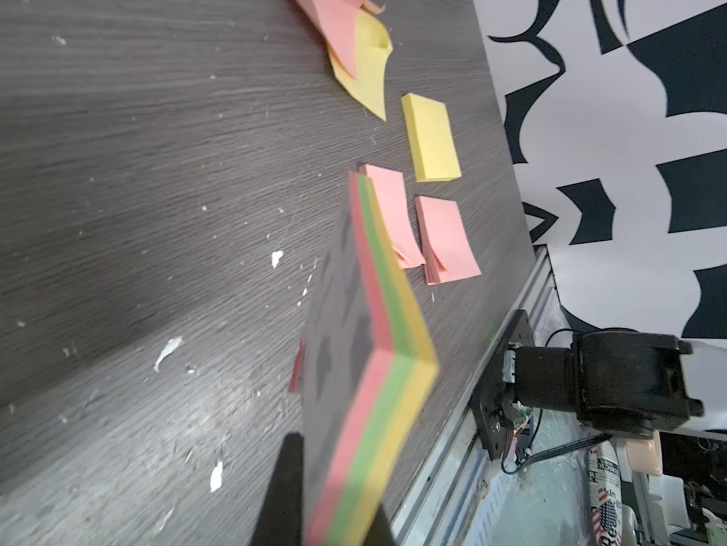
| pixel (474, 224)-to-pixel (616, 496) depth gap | 231 mm. |
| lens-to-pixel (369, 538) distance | 65 mm. |
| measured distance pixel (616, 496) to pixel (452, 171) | 616 mm. |
